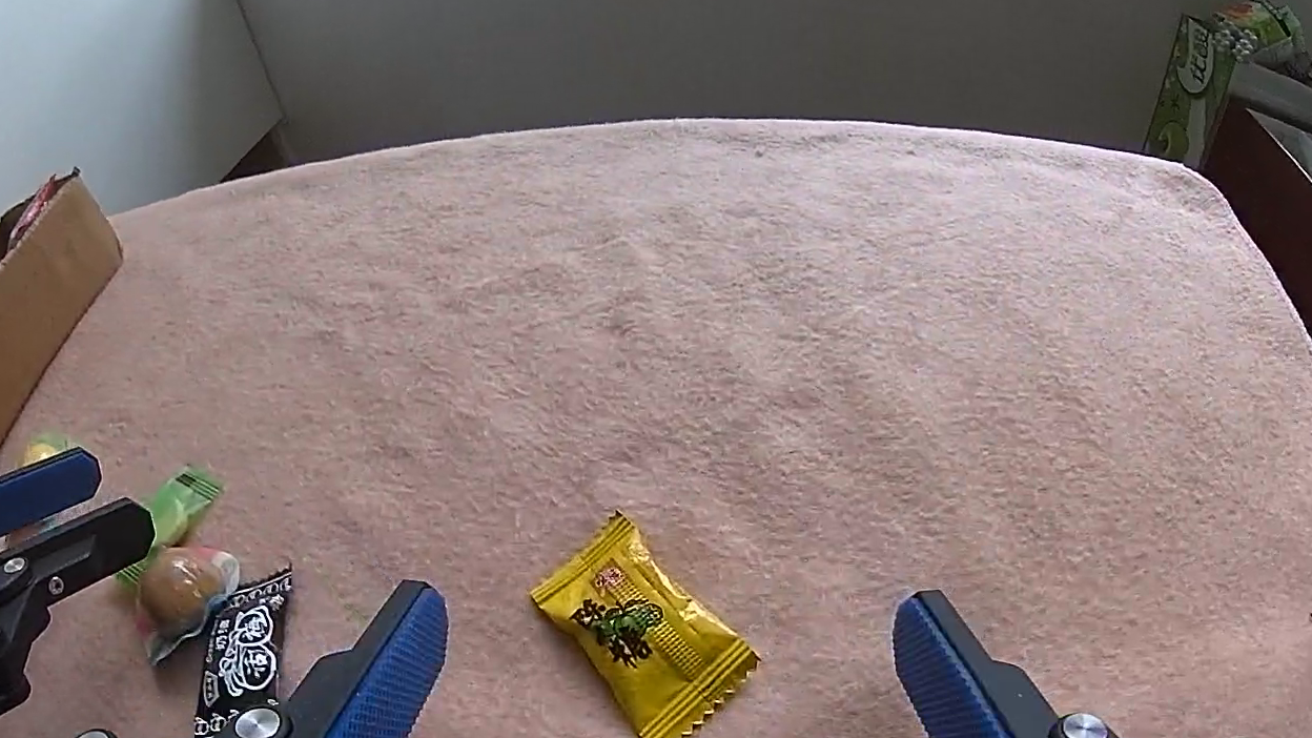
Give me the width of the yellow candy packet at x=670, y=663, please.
roughly 2.4 centimetres
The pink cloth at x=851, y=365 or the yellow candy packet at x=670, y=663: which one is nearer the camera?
That's the yellow candy packet.
